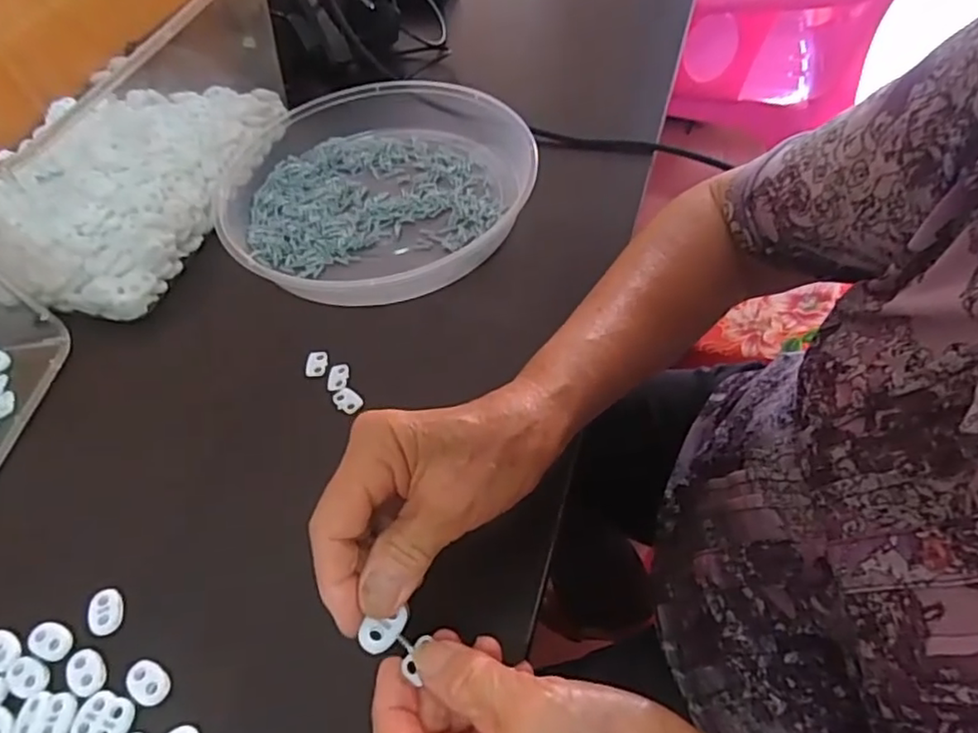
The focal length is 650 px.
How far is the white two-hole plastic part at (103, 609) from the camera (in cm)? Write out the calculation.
Edges: (106, 588), (105, 636)
Physical span ≈ 2.4 cm
Span in pixels = sqrt((106 - 105)^2 + (636 - 588)^2) = 48 px
Depth = focal length * physical span / span in pixels = 650 * 2.4 / 48 = 32.5 cm
